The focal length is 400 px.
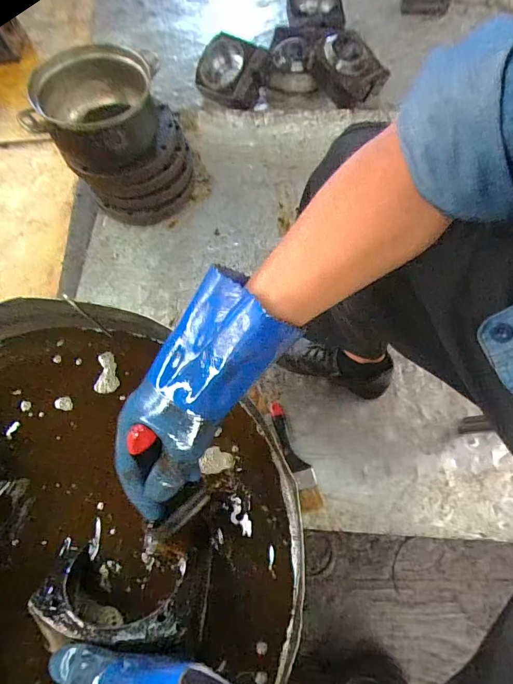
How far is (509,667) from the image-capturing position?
1.072 ft

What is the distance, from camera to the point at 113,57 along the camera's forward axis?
861 mm

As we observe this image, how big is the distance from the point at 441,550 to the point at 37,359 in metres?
0.732

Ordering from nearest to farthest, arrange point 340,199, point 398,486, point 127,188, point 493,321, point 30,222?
point 340,199 < point 493,321 < point 398,486 < point 127,188 < point 30,222

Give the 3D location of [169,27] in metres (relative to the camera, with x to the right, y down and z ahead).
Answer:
(-0.320, -1.160, 1.488)

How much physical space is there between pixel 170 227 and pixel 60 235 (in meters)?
0.291

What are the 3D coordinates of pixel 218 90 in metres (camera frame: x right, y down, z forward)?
(-0.116, -0.763, 1.227)

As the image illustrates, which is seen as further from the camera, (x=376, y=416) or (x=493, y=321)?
(x=376, y=416)

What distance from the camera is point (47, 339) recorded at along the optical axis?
0.551 m

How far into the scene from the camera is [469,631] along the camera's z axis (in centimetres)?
67.0

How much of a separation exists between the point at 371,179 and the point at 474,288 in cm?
17.2

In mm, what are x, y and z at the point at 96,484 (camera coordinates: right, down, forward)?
(-188, 168, 474)

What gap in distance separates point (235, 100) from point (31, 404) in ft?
3.645

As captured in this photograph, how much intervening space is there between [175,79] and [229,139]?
40.5 centimetres

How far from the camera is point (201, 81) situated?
1.215 meters

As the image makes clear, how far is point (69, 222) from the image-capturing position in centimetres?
106.4

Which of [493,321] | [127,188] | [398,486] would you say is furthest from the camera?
[127,188]

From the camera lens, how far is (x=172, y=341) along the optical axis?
331 mm

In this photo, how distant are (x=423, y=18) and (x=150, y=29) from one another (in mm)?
998

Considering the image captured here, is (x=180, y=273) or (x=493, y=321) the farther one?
(x=180, y=273)

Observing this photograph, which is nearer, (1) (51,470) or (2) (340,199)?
(2) (340,199)

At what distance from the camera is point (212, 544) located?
0.446 m

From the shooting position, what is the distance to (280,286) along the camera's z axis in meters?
0.314
